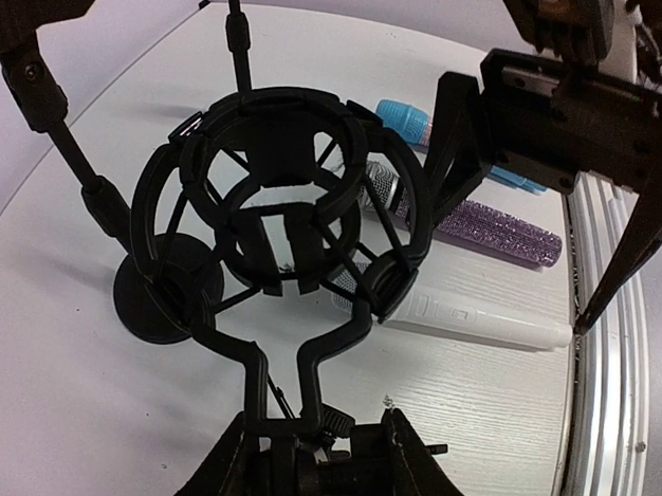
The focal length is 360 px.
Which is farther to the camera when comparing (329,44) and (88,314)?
(329,44)

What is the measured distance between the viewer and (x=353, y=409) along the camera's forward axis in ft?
0.90

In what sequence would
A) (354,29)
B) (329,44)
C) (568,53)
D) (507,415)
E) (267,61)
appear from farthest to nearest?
1. (354,29)
2. (329,44)
3. (267,61)
4. (507,415)
5. (568,53)

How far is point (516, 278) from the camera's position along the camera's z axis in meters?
0.34

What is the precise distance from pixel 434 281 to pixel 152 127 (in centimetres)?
40.0

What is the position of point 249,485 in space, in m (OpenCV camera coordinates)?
(-0.018, 0.054, 0.068)

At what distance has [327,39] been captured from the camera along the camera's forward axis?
1.831ft

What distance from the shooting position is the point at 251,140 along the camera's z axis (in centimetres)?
11.7

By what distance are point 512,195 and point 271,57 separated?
0.41m

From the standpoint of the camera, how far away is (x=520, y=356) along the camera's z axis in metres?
0.30

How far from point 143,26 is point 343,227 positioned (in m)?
0.69

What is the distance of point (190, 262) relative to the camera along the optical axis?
0.32 m

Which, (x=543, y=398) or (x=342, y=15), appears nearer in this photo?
(x=543, y=398)

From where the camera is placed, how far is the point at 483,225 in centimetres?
33.6

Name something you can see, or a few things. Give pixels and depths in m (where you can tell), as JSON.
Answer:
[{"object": "metal rail", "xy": [610, 344], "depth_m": 0.295}, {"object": "ring-shaped shock mount", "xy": [277, 205]}]

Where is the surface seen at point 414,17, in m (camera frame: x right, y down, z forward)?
(0.170, -0.462, 0.611)

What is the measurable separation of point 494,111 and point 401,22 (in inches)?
23.84

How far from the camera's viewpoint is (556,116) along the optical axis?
13.3 cm
